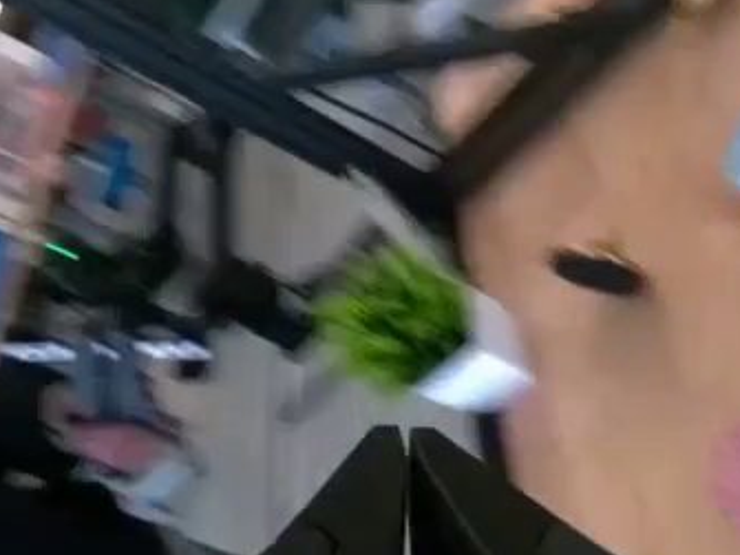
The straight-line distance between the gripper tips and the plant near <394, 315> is 0.376 meters.
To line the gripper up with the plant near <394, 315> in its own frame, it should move 0.022 meters right and 0.101 meters down.
